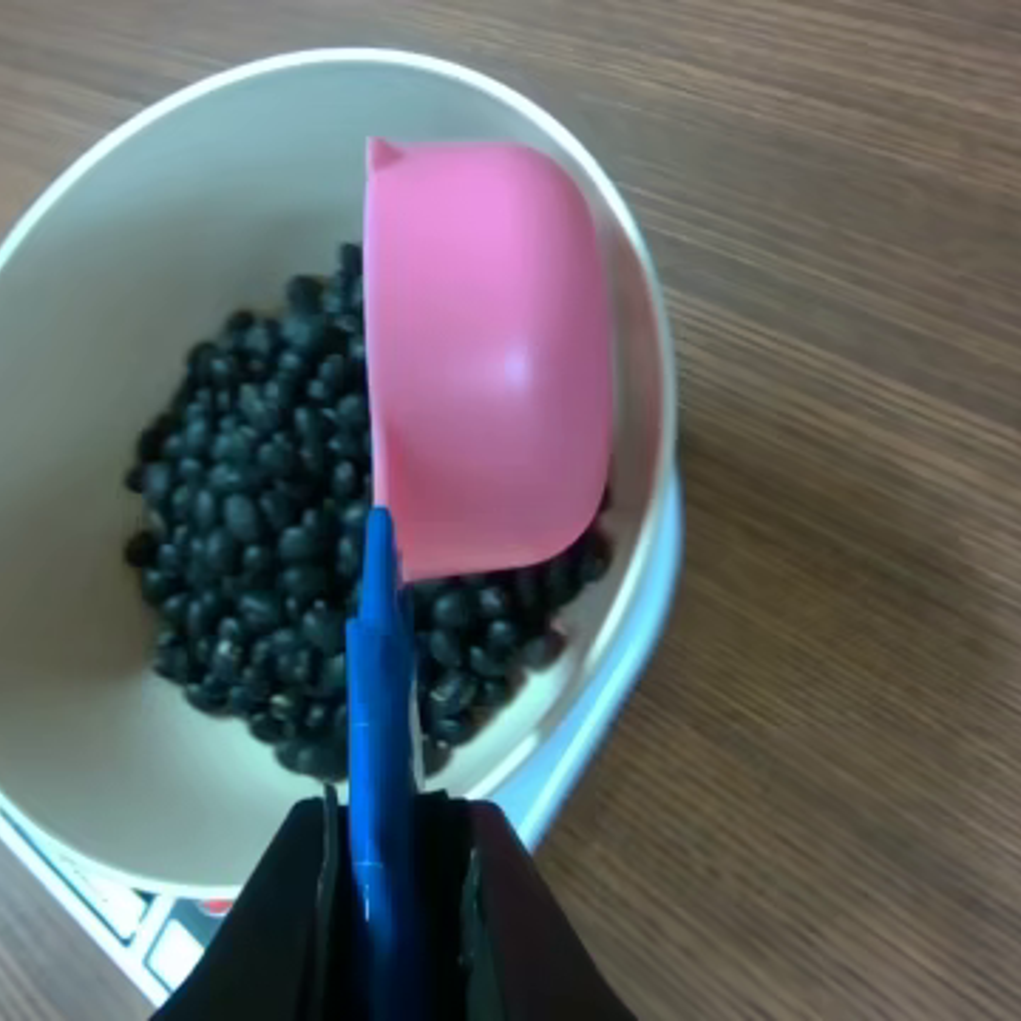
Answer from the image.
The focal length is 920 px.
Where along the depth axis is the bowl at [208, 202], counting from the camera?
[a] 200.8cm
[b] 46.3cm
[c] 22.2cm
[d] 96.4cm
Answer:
c
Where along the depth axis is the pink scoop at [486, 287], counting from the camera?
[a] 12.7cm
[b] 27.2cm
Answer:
a
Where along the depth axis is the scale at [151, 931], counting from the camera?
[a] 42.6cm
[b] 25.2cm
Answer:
b
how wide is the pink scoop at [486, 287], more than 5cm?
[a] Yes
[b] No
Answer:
b
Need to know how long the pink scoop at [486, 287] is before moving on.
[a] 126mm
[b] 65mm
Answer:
b
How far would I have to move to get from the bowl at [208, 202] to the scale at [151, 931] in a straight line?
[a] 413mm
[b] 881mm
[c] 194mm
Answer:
c
